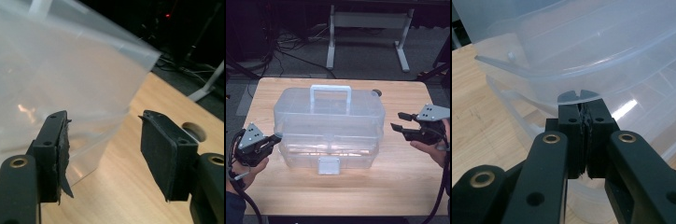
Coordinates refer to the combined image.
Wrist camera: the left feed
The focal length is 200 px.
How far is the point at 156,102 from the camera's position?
0.446 metres

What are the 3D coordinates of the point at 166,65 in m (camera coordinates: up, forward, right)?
(0.414, 1.883, 0.482)

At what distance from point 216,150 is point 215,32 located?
163.6 cm

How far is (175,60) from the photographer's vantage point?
1.792m

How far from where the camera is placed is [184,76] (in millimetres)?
1826

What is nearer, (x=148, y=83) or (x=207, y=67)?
(x=148, y=83)

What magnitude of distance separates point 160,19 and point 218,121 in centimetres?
163.6

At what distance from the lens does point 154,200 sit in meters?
0.291

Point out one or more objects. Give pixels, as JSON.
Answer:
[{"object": "toolbox", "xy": [12, 89]}]

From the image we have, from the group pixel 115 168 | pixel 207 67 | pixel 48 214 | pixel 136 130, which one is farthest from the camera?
pixel 207 67

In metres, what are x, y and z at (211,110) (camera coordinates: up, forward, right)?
(0.010, 1.556, 0.712)

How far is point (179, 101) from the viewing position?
1.536 ft

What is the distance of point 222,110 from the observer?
5.203 feet

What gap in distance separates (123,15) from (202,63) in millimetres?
866

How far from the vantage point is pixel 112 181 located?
292 mm

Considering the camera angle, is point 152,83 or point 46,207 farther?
point 152,83

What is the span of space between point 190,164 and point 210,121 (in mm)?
406

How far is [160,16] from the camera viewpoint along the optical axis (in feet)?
5.987
